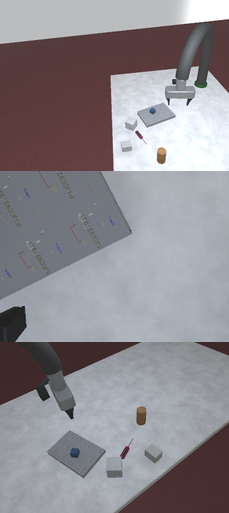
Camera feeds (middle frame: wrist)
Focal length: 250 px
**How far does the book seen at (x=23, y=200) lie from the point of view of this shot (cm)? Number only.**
21.7

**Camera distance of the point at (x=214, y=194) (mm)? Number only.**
221

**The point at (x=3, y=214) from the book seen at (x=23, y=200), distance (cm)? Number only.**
2.3

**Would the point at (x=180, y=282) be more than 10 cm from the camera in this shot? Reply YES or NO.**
YES

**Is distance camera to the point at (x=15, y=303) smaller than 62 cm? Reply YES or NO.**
YES

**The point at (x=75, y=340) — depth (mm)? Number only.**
270

